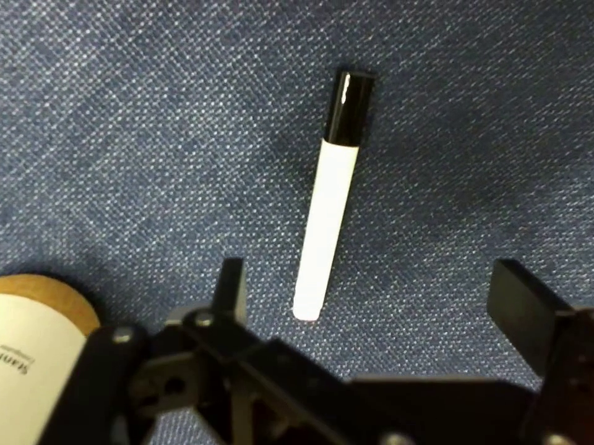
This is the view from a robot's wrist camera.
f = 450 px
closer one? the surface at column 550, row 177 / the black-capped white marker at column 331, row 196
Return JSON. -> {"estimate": "black-capped white marker at column 331, row 196"}
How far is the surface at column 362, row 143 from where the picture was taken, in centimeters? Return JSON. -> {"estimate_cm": 22.9}
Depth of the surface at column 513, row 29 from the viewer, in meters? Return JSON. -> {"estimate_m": 0.212}
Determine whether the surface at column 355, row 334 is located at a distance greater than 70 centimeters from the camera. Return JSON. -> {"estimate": false}
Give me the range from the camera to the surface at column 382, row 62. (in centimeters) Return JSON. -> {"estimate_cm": 21.3}
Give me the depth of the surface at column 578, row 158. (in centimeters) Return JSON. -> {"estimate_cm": 24.5}
